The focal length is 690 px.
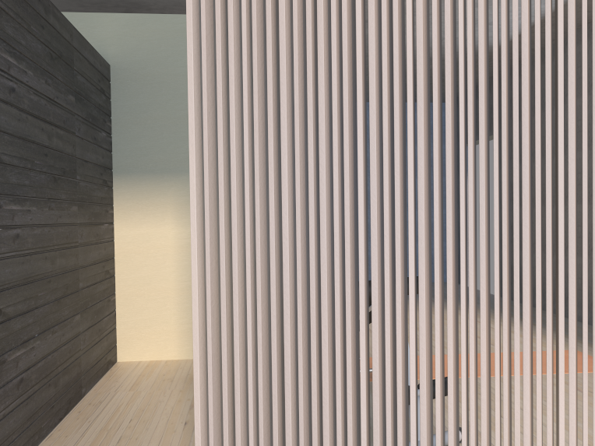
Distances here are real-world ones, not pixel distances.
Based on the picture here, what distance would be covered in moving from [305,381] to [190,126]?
0.65 meters

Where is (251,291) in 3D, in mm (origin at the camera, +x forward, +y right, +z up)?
(1603, -105, -159)

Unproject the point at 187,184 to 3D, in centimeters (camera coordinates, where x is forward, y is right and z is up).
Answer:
(509, -80, 28)

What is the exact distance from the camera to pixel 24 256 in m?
3.08

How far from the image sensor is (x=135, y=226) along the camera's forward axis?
5.07 m

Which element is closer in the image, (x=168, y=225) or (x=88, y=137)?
(x=88, y=137)

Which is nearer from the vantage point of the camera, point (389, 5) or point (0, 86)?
point (389, 5)

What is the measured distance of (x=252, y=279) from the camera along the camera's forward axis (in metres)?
1.61

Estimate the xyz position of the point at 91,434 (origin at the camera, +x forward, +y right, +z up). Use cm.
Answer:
(335, -99, -102)

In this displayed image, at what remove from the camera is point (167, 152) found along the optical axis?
200 inches

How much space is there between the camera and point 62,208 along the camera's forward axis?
3.71 m

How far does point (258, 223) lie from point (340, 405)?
469mm

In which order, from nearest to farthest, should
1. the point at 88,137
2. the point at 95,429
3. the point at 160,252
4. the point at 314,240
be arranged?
the point at 314,240 → the point at 95,429 → the point at 88,137 → the point at 160,252

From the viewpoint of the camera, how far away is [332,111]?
5.28ft

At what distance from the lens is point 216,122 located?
63.9 inches

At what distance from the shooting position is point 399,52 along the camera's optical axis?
163cm

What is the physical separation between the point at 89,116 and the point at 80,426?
6.26 feet

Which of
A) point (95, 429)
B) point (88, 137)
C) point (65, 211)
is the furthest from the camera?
point (88, 137)

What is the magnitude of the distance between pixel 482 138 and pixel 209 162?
0.65 meters

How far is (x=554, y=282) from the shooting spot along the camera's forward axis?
699 centimetres

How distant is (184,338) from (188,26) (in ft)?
12.4

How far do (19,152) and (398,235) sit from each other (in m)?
2.06

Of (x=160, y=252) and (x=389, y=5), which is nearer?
(x=389, y=5)
